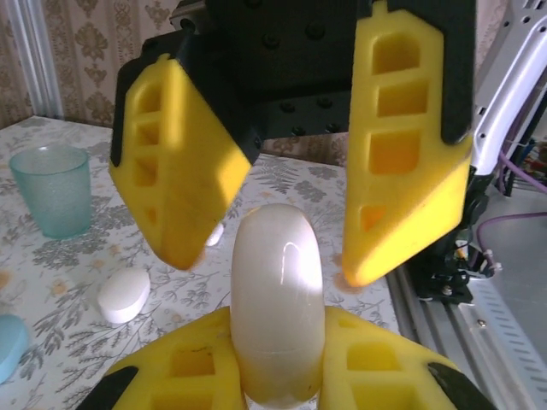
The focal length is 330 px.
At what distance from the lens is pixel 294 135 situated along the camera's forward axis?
153 mm

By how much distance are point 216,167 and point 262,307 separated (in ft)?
0.219

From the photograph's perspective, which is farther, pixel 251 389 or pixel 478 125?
pixel 478 125

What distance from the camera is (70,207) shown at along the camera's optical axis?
0.386 m

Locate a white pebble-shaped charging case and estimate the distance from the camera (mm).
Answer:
[278,256], 67 mm

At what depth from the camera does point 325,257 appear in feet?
1.487

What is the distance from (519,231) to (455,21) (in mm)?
660

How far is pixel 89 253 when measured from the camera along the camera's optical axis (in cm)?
39.7

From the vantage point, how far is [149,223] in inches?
3.79

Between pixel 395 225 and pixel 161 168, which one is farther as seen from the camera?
pixel 161 168

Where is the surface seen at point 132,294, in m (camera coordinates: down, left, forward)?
(0.087, 0.141, 0.326)

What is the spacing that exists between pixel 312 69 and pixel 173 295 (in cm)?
30.9

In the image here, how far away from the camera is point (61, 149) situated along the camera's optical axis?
1.341 ft

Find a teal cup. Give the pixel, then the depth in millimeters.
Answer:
(53, 188), 360 millimeters

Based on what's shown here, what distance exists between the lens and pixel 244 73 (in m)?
0.129

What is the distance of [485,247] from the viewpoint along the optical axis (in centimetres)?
53.3

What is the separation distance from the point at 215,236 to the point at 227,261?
42 millimetres

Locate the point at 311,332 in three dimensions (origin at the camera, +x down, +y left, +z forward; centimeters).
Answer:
(2.5, -0.7, 6.4)

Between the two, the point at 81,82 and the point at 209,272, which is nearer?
the point at 209,272
